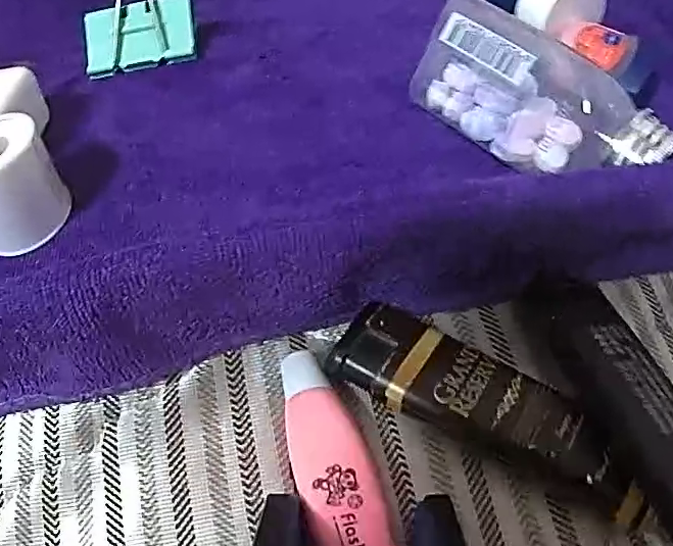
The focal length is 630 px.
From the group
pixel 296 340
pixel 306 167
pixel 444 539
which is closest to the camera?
pixel 444 539

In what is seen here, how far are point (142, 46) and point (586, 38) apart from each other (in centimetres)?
16.0

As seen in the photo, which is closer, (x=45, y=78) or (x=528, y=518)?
(x=528, y=518)

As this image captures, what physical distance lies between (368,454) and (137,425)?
0.179 feet

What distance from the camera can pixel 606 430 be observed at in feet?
0.389

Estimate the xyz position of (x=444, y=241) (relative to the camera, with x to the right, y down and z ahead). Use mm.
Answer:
(23, -7, 131)

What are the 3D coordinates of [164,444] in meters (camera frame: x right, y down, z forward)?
(-0.039, 0.038, 0.134)

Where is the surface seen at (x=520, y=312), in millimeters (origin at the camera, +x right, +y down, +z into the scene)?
(46, 9, 152)

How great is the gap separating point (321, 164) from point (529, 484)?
0.350ft

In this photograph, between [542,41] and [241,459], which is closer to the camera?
[241,459]

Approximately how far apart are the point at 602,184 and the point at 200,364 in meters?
0.102

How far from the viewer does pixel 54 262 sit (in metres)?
0.164

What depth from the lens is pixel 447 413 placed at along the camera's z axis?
5.00 inches

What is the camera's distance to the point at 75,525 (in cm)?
12.2

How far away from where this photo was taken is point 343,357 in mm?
135

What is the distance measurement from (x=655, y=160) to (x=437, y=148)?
6.7 cm

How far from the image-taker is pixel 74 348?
0.413 feet

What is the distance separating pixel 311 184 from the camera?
17.8cm

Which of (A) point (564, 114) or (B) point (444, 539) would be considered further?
(A) point (564, 114)

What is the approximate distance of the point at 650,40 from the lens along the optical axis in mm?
234

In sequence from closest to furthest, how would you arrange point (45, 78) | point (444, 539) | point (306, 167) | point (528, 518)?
point (444, 539) → point (528, 518) → point (306, 167) → point (45, 78)

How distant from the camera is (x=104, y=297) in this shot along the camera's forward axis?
0.119 metres

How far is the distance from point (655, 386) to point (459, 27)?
0.116 m
